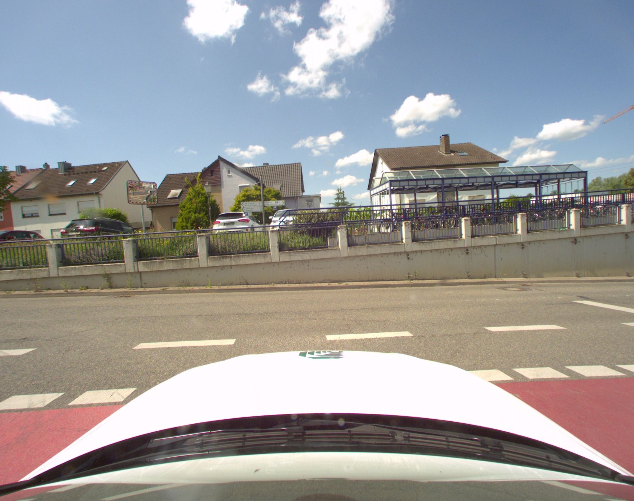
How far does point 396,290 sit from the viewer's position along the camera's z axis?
30.4 feet

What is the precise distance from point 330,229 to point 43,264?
10457 mm

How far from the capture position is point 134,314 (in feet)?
20.9

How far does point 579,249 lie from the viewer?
1181 centimetres

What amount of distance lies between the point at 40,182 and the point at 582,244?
5238 centimetres

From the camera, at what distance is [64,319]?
241 inches

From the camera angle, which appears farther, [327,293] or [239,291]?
[239,291]

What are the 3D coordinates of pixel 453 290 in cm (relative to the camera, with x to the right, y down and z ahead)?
(472, 136, 945)

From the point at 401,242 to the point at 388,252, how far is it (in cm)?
64

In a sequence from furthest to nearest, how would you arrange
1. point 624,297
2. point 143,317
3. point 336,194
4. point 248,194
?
1. point 336,194
2. point 248,194
3. point 624,297
4. point 143,317

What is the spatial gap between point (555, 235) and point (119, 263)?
17428mm

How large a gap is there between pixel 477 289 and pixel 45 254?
15.9 meters

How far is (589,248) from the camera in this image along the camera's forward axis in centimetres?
1185

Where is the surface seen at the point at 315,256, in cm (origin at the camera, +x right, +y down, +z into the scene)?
(-7, 23, 1021)

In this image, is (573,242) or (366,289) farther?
(573,242)

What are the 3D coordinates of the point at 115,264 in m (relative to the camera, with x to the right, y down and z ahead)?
(-7.10, 0.50, 9.61)

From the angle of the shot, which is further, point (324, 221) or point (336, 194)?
point (336, 194)

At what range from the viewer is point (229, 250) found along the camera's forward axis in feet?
33.1

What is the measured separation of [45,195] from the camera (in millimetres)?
31701

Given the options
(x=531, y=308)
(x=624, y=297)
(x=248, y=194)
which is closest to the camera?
(x=531, y=308)

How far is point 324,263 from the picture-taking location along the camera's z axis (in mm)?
10322

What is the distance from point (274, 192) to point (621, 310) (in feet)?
75.1

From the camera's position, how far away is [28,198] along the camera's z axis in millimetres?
31479
